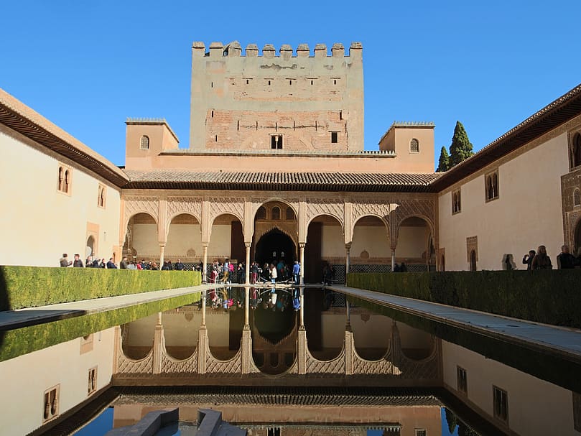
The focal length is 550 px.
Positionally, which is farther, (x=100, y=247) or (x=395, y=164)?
(x=395, y=164)

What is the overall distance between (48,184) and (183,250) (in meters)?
9.41

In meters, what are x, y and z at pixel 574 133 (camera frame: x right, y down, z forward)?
(5.92, -1.77, 11.63)

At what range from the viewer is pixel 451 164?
34413mm

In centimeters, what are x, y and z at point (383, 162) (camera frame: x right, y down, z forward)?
(414, -247, 2479)

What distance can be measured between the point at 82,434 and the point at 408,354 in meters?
3.40

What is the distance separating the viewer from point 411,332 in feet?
22.6

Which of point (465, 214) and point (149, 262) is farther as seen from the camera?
point (149, 262)

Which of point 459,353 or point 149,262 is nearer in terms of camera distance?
point 459,353

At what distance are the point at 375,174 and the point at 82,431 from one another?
2176 centimetres

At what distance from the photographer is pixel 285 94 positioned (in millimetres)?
30203

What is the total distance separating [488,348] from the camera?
18.3ft

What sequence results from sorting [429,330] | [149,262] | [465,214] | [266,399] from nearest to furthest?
[266,399] < [429,330] < [465,214] < [149,262]

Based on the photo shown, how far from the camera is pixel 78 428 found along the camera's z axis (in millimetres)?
2661

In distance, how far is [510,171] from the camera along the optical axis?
14.9 meters

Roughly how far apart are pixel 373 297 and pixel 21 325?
27.8 feet

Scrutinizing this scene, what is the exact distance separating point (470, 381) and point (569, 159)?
9.32 meters

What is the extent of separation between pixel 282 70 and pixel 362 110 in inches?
193

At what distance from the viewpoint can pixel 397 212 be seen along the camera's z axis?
2165 centimetres

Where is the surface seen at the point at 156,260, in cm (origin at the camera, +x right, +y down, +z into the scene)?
(-566, 179, 2319)

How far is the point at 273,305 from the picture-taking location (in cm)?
1171

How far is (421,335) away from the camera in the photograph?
6.66m

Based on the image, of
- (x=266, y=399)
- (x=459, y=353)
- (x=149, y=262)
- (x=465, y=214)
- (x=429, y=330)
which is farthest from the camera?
(x=149, y=262)
